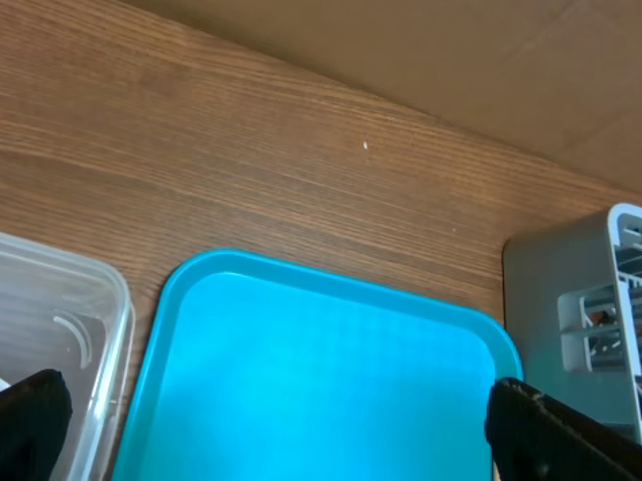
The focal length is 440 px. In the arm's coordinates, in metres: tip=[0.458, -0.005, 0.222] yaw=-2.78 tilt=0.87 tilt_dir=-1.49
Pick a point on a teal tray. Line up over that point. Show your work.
Teal tray: at (319, 373)
Spot straight below the gripper: (174, 402)
Offset right in the picture: about 0.106 m
Offset up in the picture: about 0.021 m
Picture right, in the arm's axes = (cos(yaw), sin(yaw)) = (cos(-2.78), sin(-2.78)) = (-0.935, -0.354)
Picture up, in the arm's axes = (-sin(yaw), cos(yaw)) = (0.354, -0.935)
Move = offset right * picture right + offset up * picture up = 0.106 * (-0.935, -0.354) + 0.021 * (0.354, -0.935) = (-0.092, -0.057) m
Goal = tip + move = (0.458, -0.005) + (-0.092, -0.057) = (0.366, -0.062) m
Length of the move = sqrt((-0.092)^2 + (-0.057)^2) = 0.108 m
Lined up already (within 0.02 m)? 0.108 >= 0.02, so no
